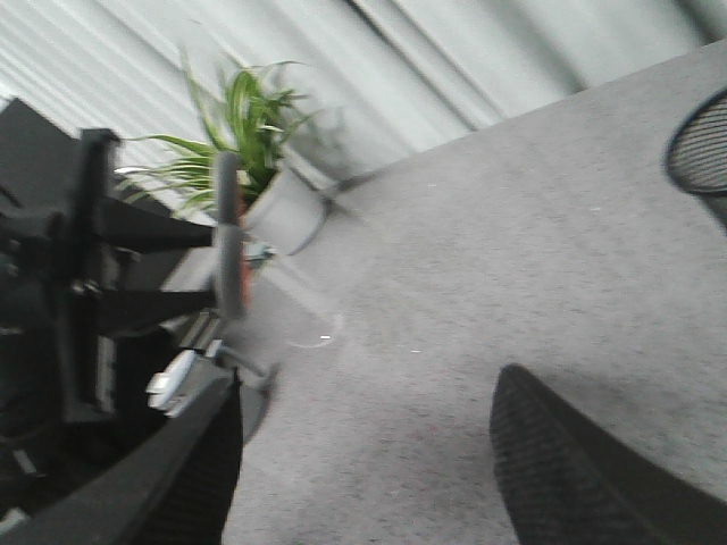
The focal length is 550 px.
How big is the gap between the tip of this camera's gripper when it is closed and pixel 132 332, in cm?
23.4

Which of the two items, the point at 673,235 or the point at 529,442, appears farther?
the point at 673,235

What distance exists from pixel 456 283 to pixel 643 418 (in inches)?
11.16

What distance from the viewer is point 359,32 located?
2.602 feet

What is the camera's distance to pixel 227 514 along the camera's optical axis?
0.100 m

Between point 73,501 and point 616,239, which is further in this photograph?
point 616,239

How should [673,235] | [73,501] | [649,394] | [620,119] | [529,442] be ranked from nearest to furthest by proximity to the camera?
[73,501] → [529,442] → [649,394] → [673,235] → [620,119]

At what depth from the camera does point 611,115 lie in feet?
1.912

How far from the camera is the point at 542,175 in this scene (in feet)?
2.014

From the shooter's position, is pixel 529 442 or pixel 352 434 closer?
pixel 529 442

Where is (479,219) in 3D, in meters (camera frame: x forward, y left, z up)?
(0.656, -0.132, 0.048)

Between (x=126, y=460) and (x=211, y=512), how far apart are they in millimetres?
20

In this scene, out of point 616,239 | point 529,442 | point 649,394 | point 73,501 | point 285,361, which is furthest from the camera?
point 285,361

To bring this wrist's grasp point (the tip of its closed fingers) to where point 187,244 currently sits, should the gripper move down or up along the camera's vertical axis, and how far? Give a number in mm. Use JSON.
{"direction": "up", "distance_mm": 41}

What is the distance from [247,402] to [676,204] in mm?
557

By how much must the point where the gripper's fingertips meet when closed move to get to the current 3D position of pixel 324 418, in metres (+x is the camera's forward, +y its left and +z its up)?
(0.520, 0.050, -0.149)

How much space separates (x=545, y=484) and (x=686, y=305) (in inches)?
13.21

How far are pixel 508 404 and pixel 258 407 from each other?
693mm

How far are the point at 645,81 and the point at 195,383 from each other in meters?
0.586

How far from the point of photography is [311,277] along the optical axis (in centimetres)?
100.4

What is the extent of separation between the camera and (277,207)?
1087mm

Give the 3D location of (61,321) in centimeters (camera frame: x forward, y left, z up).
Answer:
(28.7, 15.7, -3.1)

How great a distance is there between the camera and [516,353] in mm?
462

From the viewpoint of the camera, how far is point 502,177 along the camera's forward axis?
0.681 metres

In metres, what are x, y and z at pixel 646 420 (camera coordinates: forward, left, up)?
(0.339, -0.169, -0.097)

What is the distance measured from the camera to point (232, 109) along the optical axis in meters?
1.029

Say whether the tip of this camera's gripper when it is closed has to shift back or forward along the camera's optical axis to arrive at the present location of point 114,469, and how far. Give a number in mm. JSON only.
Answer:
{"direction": "back", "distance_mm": 39}
